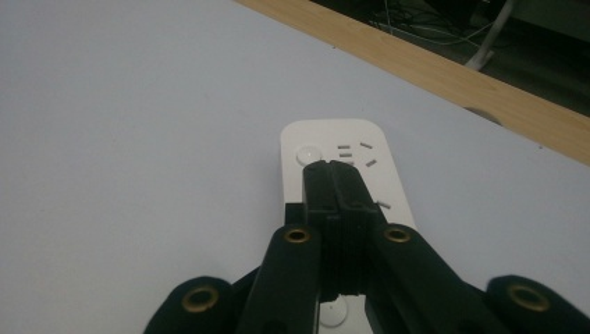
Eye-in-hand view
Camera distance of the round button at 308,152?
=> 7 in from the camera.
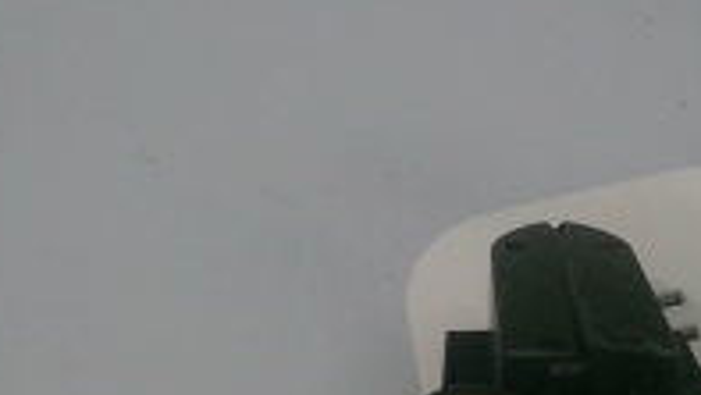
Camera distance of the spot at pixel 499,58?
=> 8 in from the camera.
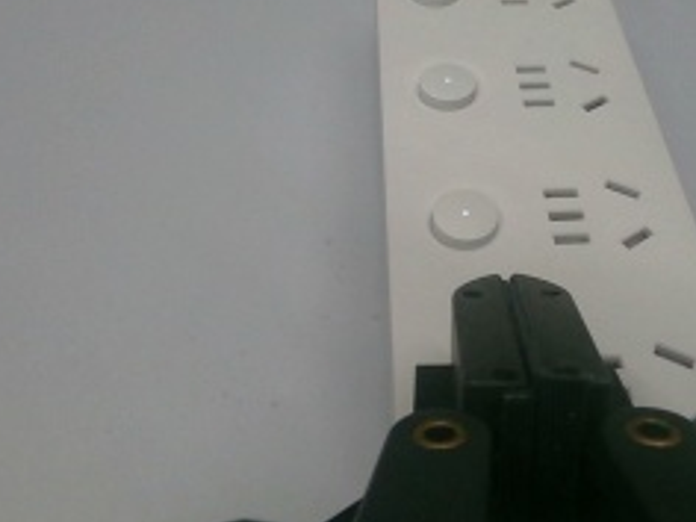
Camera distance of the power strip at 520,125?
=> 6 in from the camera.
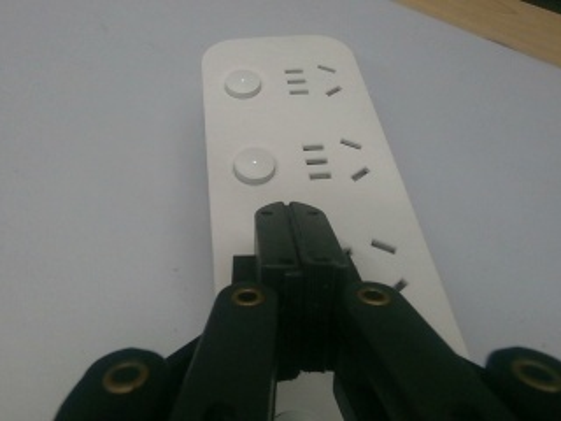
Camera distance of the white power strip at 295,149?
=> 5 in from the camera.
